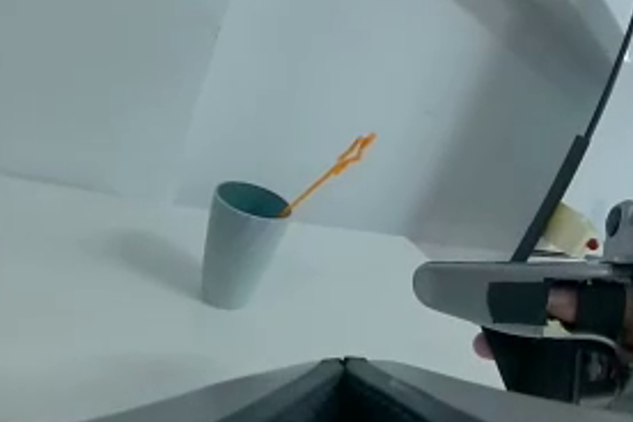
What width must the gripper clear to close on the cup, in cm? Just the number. 6
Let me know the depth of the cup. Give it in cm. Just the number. 30
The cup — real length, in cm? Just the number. 13
